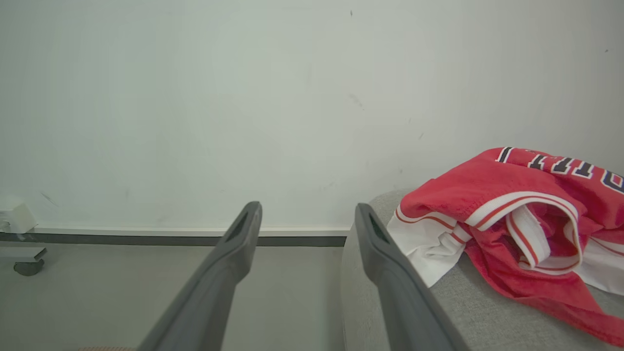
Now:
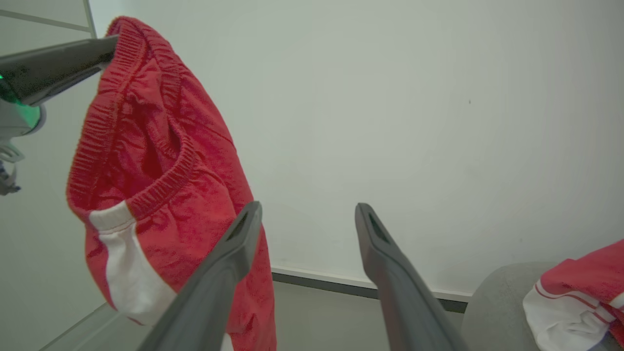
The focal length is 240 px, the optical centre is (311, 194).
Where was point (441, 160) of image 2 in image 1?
[322, 85]
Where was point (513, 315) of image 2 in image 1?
hidden
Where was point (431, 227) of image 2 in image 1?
[317, 165]
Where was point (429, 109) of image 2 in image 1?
[304, 17]
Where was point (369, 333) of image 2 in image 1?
[261, 283]
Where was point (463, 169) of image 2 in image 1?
[345, 97]
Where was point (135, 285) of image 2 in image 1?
out of view
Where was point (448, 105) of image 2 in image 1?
[325, 13]
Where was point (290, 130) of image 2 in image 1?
[127, 42]
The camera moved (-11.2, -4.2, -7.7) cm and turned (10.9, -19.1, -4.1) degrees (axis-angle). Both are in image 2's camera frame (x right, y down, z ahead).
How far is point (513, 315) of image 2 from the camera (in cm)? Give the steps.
Same point in image 1: hidden, so can't triangulate
Depth by eye ≈ 32.2 cm
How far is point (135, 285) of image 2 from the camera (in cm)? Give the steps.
Same point in image 1: out of view, so can't triangulate
Depth by eye ≈ 14.4 cm
